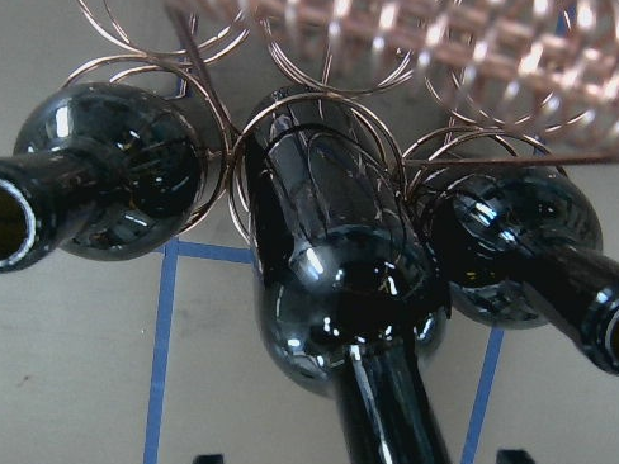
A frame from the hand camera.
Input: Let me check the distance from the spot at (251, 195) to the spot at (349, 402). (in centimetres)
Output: A straight line from the spot at (251, 195) to the spot at (349, 402) would be 12.2 cm long.
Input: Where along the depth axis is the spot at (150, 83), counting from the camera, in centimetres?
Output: The distance from the camera to the spot at (150, 83) is 37.8 cm.
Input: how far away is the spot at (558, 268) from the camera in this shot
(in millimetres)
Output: The estimated depth of the spot at (558, 268) from the camera is 181 mm.
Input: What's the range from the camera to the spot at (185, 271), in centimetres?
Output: The spot at (185, 271) is at a depth of 40.5 cm.
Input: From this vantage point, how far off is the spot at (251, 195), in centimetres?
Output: The depth of the spot at (251, 195) is 25.6 cm.
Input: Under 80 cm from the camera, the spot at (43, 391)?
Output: yep
